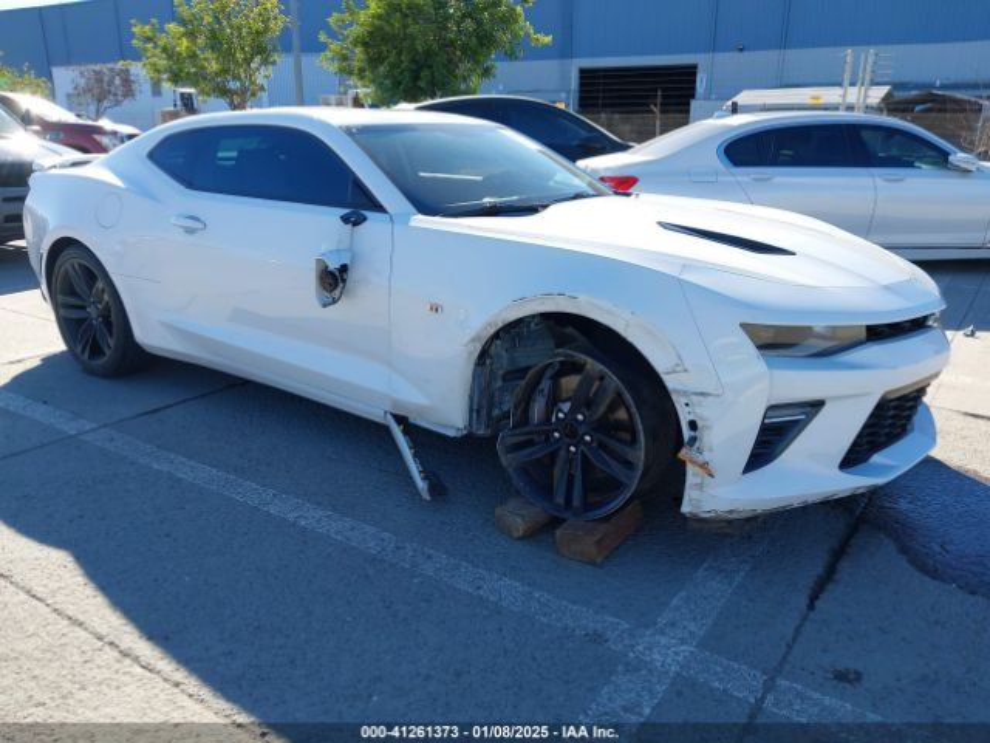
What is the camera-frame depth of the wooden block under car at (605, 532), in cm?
298.8
